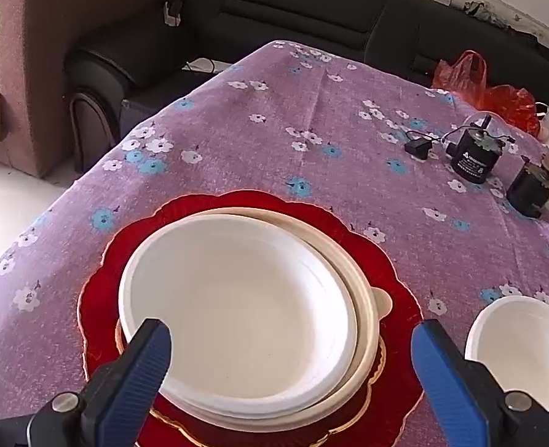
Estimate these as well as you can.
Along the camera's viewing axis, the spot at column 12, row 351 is 0.188 meters out.
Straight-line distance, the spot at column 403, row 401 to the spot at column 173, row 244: 0.163 meters.
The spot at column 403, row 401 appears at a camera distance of 0.188 meters.
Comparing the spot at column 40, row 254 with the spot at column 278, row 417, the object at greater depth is the spot at column 40, row 254.
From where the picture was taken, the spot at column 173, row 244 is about 0.223 meters away.
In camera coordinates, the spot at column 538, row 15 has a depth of 1.223 meters.
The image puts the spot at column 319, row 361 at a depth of 0.201 meters.
